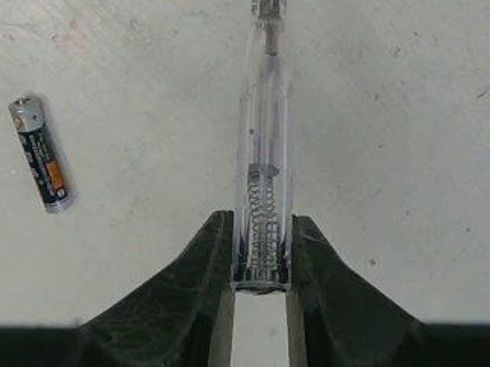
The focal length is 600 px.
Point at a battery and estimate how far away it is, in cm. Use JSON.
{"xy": [26, 111], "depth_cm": 20.3}
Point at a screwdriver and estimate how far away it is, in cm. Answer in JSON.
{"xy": [263, 199], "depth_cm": 12.9}
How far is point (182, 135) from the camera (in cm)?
21.9
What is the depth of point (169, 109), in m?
0.21
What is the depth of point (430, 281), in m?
0.26
